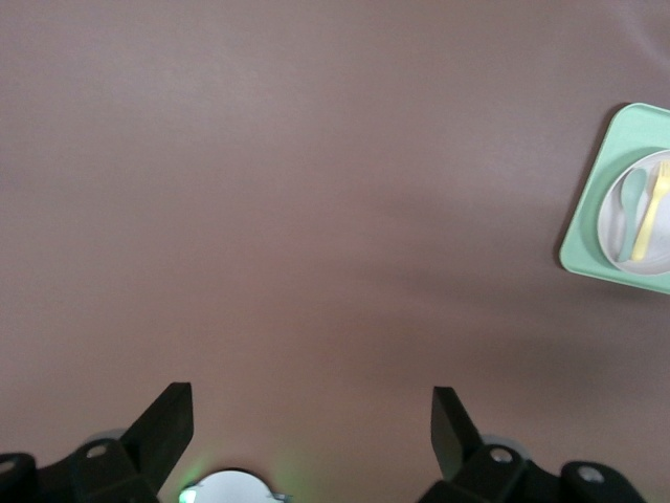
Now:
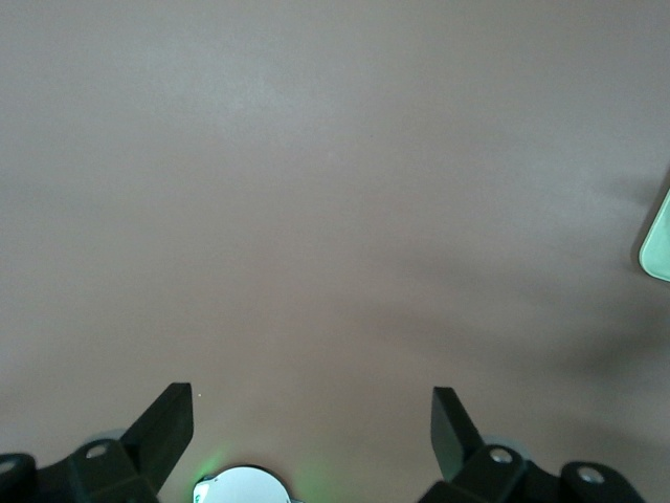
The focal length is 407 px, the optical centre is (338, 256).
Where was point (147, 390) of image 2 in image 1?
[127, 413]
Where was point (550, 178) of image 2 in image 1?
[480, 192]
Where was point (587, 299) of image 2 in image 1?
[519, 294]
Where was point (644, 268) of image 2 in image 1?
[563, 266]
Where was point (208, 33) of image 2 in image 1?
[149, 76]
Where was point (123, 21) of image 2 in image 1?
[60, 68]
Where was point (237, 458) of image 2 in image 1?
[220, 462]
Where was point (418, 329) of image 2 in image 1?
[373, 334]
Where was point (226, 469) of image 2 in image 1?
[210, 475]
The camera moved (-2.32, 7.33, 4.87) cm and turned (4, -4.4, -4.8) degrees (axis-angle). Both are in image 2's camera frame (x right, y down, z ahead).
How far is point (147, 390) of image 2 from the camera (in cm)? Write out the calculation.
Same point in image 1: (127, 413)
Lens distortion: small
With the camera's turn undone = (127, 413) rotated by (-4, 4.4, 4.8) degrees = (147, 423)
Disparity in y = 423 - 390 = 33 px
Pixels from centre = 423 - 256 = 167 px
Depth = (focal length * move down - pixels from centre * move ahead) / disparity = (407 * 7.33 - 167 * 4.87) / 33 = (2983.31 - 813.29) / 33 = 2170.02 / 33 = 65.8 cm
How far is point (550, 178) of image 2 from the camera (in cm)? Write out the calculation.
Same point in image 1: (480, 192)
Lens distortion: small
With the camera's turn undone = (480, 192) rotated by (-4, 4.4, 4.8) degrees = (519, 233)
Disparity in y = 233 - 178 = 55 px
Pixels from centre = 233 - 256 = -23 px
Depth = (focal length * move down - pixels from centre * move ahead) / disparity = (407 * 7.33 - (-23) * 4.87) / 55 = (2983.31 - (-112.01)) / 55 = 3095.32 / 55 = 56.3 cm
